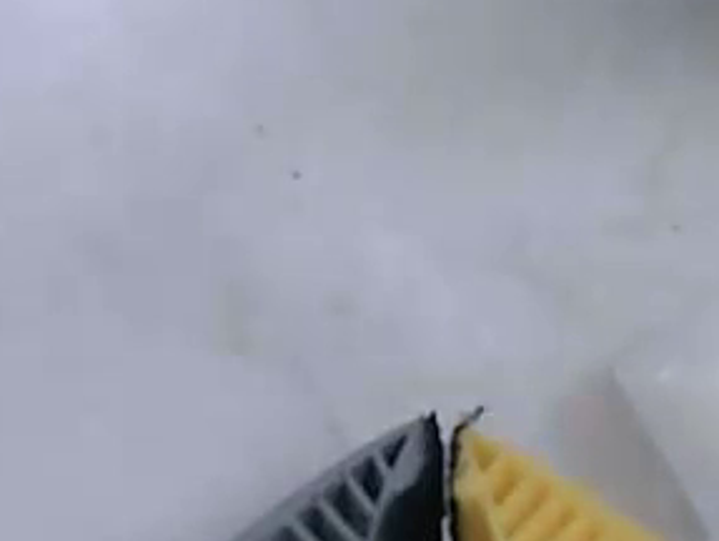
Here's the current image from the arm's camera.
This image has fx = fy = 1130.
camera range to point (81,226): 5.8 inches
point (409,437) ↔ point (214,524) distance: 1.4 inches
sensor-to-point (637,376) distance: 5.6 inches
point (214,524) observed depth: 5.8 inches
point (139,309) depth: 5.8 inches
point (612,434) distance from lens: 5.6 inches
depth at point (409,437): 4.8 inches
